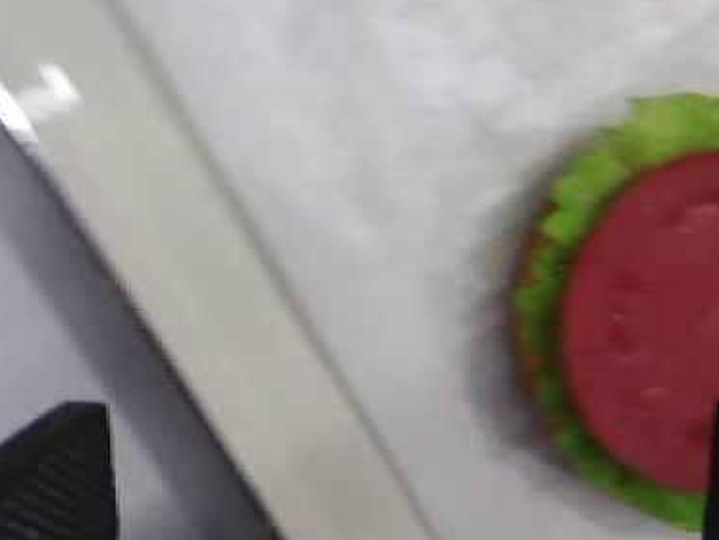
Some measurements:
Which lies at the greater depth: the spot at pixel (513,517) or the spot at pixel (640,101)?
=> the spot at pixel (513,517)
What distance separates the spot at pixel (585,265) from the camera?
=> about 8.5in
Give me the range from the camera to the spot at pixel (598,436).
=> about 8.8in
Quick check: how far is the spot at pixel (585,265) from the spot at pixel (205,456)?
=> about 4.2in
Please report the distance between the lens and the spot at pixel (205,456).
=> about 9.6in
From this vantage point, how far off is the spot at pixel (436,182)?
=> about 9.3in
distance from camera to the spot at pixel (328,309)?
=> about 9.4in
